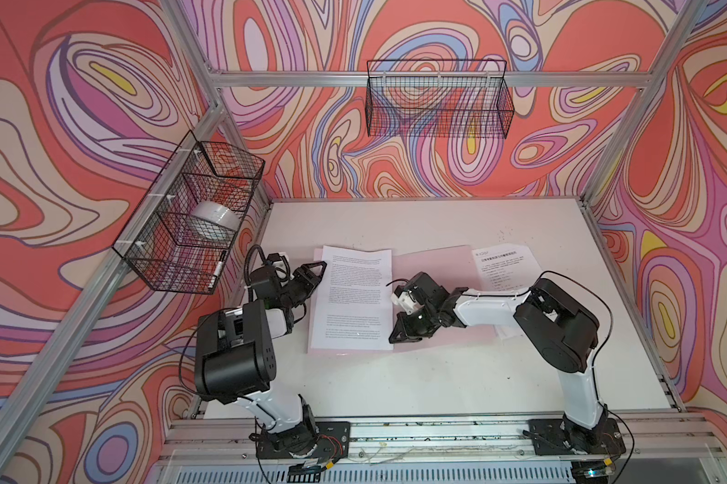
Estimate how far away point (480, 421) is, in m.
0.780
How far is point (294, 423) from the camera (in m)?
0.627
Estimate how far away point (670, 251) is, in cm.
87.1
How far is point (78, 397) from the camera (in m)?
0.555
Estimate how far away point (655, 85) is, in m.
0.929
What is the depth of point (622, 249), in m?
1.090
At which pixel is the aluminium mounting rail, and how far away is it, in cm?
(683, 437), 76.7 cm
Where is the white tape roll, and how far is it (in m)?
(209, 217), 0.720 m
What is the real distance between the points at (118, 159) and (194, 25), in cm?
41.1
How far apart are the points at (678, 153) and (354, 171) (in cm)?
94.1
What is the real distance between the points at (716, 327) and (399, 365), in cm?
72.9
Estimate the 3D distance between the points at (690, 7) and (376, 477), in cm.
127.9
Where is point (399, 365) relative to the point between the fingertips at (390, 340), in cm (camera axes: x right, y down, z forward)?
2.4, 5.6, -2.8
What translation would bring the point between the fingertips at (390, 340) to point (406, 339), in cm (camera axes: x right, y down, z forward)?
4.4, -3.0, -8.8
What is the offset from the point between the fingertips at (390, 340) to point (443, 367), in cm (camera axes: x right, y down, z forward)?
13.6, 5.9, -3.5
